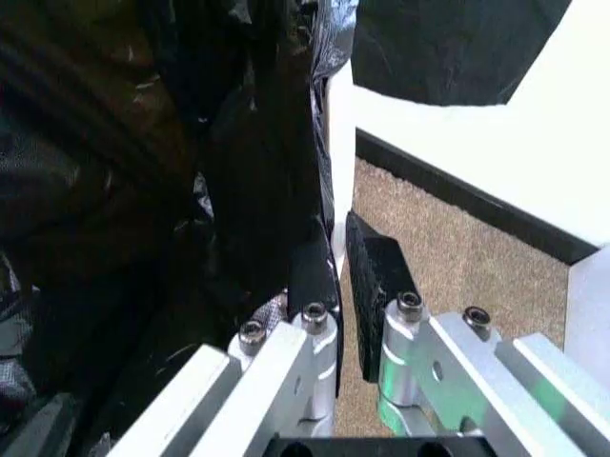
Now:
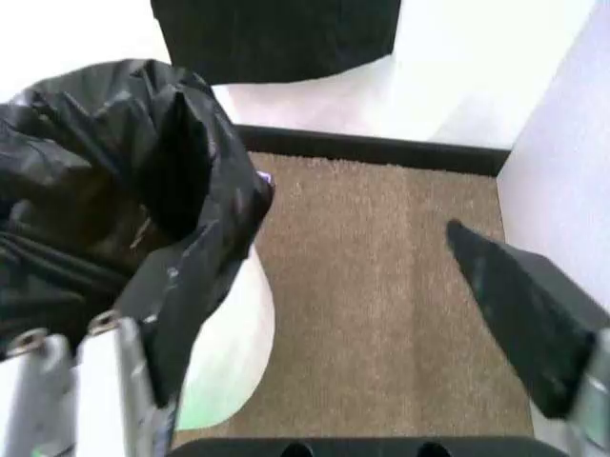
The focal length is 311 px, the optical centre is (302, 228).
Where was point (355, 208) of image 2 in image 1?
[410, 238]
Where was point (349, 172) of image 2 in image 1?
[411, 198]
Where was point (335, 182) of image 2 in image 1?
[394, 202]
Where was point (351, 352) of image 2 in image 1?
[376, 388]
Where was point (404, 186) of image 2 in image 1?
[467, 235]
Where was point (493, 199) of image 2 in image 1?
[561, 289]
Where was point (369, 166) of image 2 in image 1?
[434, 199]
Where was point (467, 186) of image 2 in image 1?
[535, 263]
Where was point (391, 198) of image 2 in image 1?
[450, 243]
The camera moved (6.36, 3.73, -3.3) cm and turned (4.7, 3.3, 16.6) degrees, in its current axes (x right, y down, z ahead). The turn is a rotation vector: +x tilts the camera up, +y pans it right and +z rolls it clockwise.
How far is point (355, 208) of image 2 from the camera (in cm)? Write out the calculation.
In image 1: (410, 238)
Lens distortion: small
Corrected for the turn = (410, 238) rotated by (-4.7, -3.3, -16.6) degrees = (393, 235)
Disparity in x = 393 − 355 = 38 px
Pixels from centre = 393 − 302 = 91 px
Depth = (focal length × move right − pixels from centre × move ahead) ÷ disparity = (311 × 6.36 − 91 × (-3.3)) ÷ 38 = (1977.96 − (-300.3)) ÷ 38 = 2278.26 ÷ 38 = 60.0 cm
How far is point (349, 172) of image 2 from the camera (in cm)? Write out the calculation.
In image 1: (411, 198)
Lens distortion: small, but non-square pixels can throw off triangulation
Depth ≈ 63.1 cm
